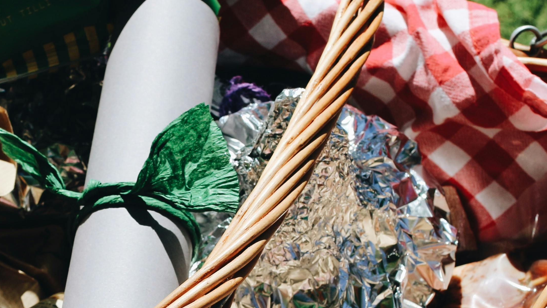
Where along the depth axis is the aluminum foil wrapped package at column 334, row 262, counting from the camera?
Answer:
Depth: 56.1 centimetres.
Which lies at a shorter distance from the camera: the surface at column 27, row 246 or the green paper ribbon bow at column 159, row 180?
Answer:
It's the green paper ribbon bow at column 159, row 180.
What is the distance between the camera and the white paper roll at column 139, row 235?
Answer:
Estimated at 52.5 centimetres.
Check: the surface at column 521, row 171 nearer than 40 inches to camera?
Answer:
Yes.
